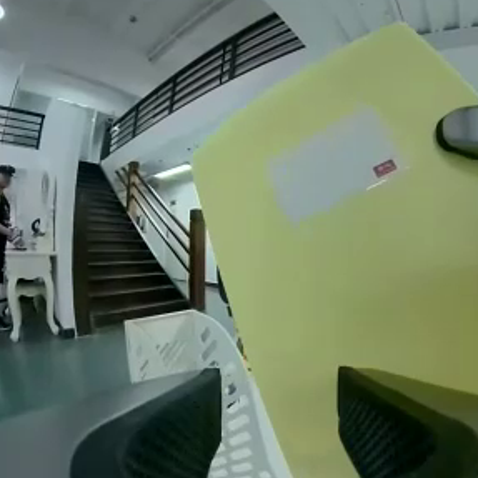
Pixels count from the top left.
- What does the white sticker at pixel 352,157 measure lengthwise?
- 0.09 meters
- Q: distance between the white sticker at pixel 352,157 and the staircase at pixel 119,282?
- 3.18 meters
